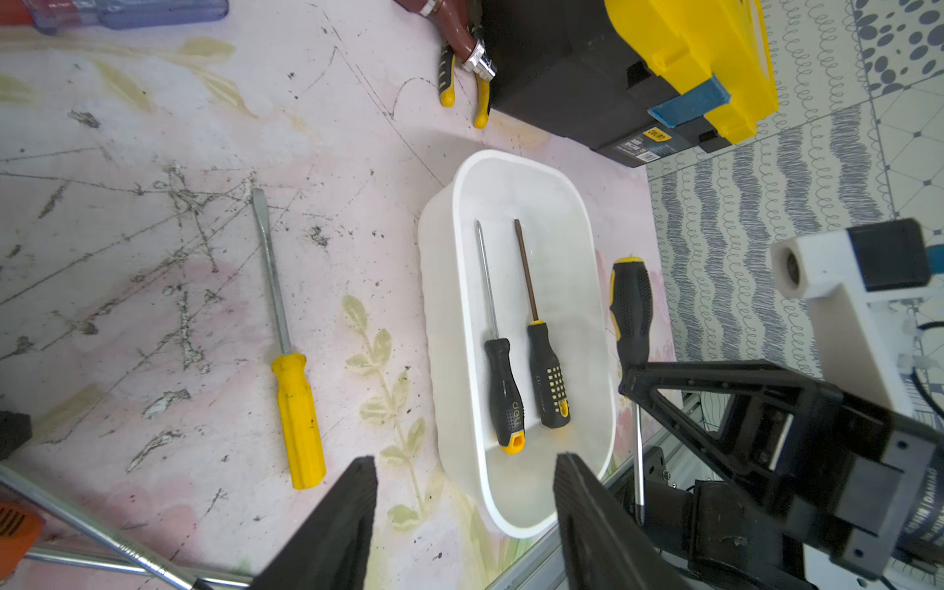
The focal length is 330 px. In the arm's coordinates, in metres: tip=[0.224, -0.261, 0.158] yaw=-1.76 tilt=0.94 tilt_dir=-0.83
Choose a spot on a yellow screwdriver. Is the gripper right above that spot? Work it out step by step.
Yellow screwdriver: pixel (297, 407)
Spot straight below the gripper: (317, 420)
Error right in the image ≈ -0.016 m
Error up in the image ≈ 0.009 m
Image right, in the arm's axes = (cos(yaw), sin(yaw)) = (cos(-1.76), sin(-1.76)) = (-0.188, -0.982)
Image up, in the arm's axes = (-sin(yaw), cos(yaw)) = (0.982, -0.188)
Move = error right × image right + error up × image up = -0.016 × (-0.188, -0.982) + 0.009 × (0.982, -0.188) = (0.012, 0.014) m
Target = tip + move = (0.224, -0.261) + (0.012, 0.014) = (0.236, -0.247) m
Distance to move = √(0.012² + 0.014²) = 0.018 m
Lined up (within 0.02 m)? 0.018 < 0.02, so yes
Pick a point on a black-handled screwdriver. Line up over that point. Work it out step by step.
Black-handled screwdriver: pixel (502, 388)
Spot straight below the gripper: (317, 420)
Error right in the image ≈ 0.140 m
Error up in the image ≈ 0.014 m
Image right, in the arm's axes = (cos(yaw), sin(yaw)) = (cos(-1.76), sin(-1.76)) = (-0.188, -0.982)
Image up, in the arm's axes = (-sin(yaw), cos(yaw)) = (0.982, -0.188)
Move = error right × image right + error up × image up = 0.140 × (-0.188, -0.982) + 0.014 × (0.982, -0.188) = (-0.013, -0.140) m
Target = tip + move = (0.224, -0.261) + (-0.013, -0.140) = (0.211, -0.401) m
Distance to move = √((-0.013)² + (-0.140)²) = 0.141 m
Lined up already (within 0.02 m)? 0.141 ≥ 0.02, so no
